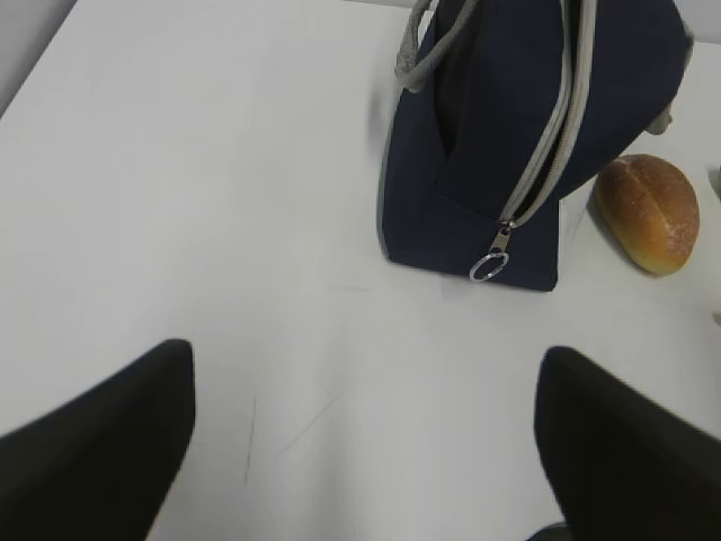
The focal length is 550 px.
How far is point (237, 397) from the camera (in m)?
0.354
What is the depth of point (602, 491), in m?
0.094
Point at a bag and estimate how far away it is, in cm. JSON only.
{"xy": [528, 123], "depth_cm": 30.0}
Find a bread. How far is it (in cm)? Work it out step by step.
Pixel: (649, 211)
Endpoints: (615, 239), (689, 183)
Apparent size = √((689 - 615)² + (239 - 183)²) = 93 px
Real size ≈ 7.2 cm
Depth = focal length · real size / apparent size = 550 · 7.2 / 93 = 42.6 cm
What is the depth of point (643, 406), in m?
0.093
